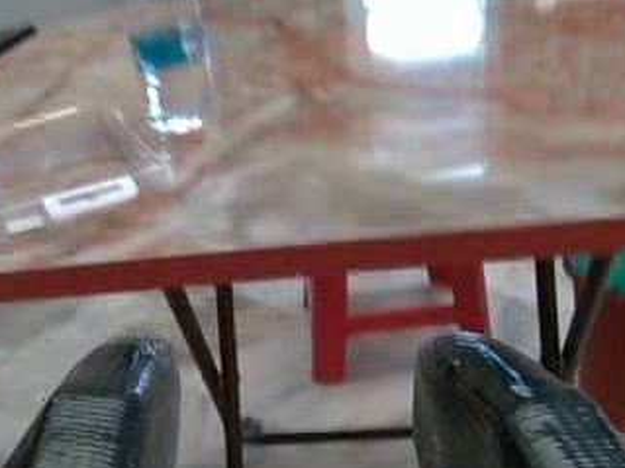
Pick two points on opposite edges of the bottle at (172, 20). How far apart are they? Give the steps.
Actual size ≈ 4.7 cm
Edges: (132, 29), (201, 15)
Size in pixels = √((201 - 132)² + (29 - 15)²) = 70 px
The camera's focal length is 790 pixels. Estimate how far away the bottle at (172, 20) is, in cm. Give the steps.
Distance from the camera = focal length · actual size / size in pixels = 790 · 4.7 / 70 = 53.0 cm
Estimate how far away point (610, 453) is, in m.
0.066
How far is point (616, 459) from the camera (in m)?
0.065
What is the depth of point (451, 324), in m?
1.443
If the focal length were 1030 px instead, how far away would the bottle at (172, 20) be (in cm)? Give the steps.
Distance from the camera = focal length · actual size / size in pixels = 1030 · 4.7 / 70 = 69.2 cm
